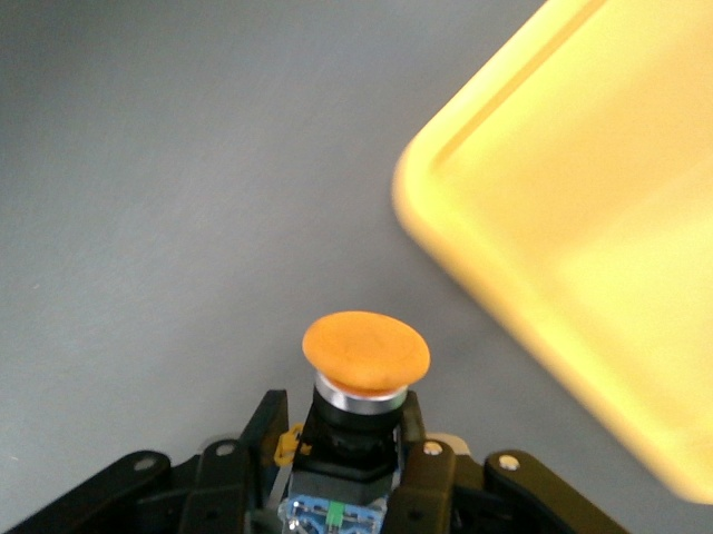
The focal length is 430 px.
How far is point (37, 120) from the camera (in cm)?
25.1
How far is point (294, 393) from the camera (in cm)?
30.9
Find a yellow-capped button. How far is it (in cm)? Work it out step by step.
Position in the image: (367, 354)
Endpoints: (305, 333), (425, 373)
Size in the image = √((425 − 305)² + (373 − 333)²) = 126 px
True size ≈ 3.9 cm
Depth = focal length × true size / size in the image = 430 × 3.9 / 126 = 13.3 cm
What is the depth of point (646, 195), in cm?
24.5
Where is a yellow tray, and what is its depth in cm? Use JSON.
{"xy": [579, 213], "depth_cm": 25.1}
